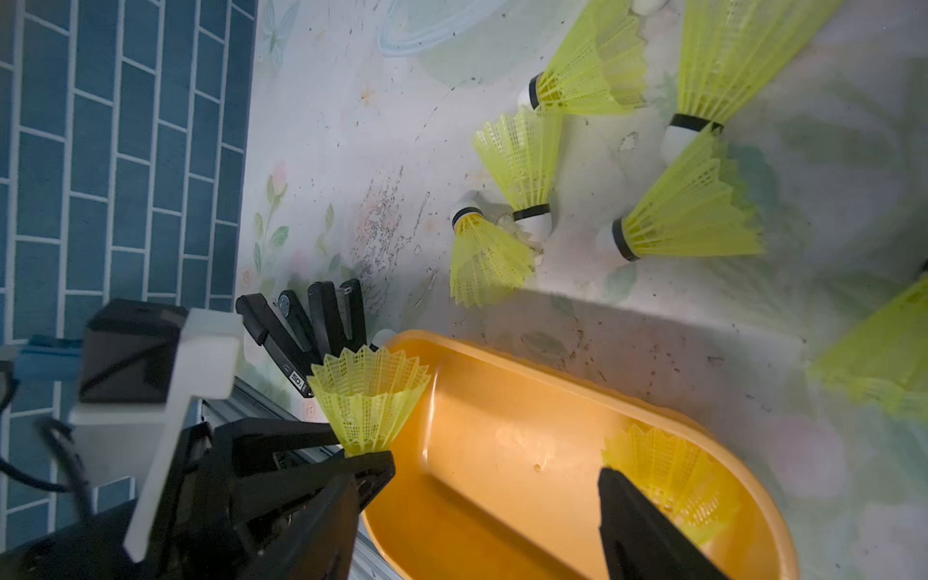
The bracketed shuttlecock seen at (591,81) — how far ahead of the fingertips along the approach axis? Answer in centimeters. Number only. 16.0
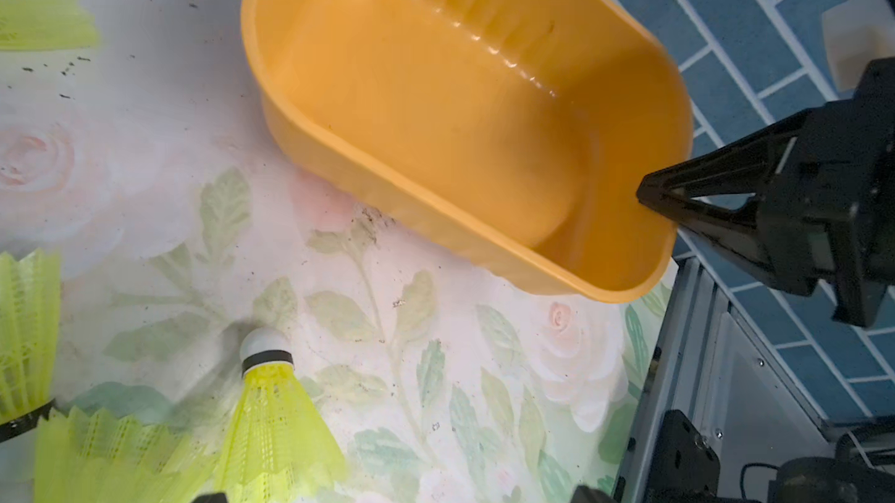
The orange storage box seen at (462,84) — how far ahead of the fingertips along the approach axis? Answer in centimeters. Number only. 23.6
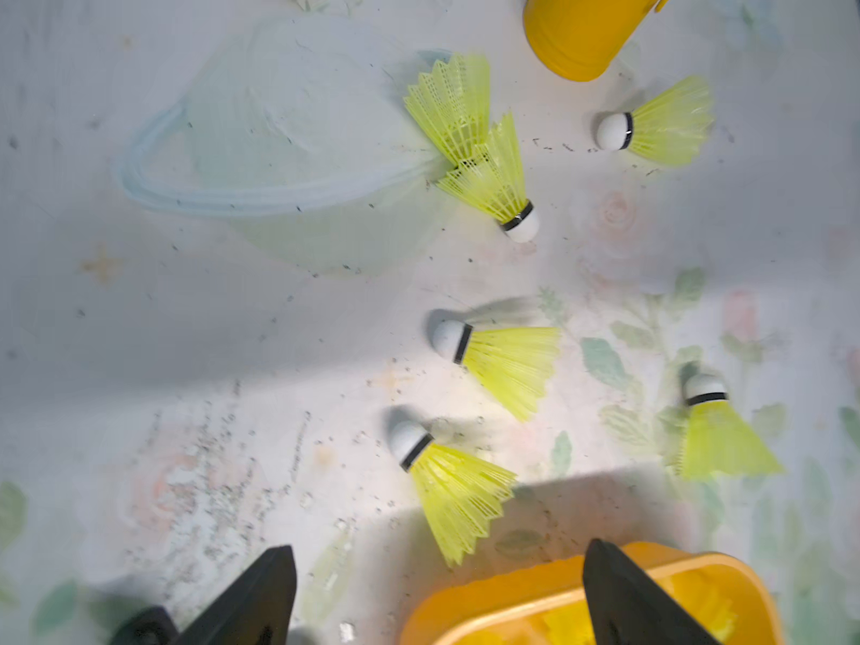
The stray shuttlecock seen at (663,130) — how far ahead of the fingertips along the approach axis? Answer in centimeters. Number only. 28.0
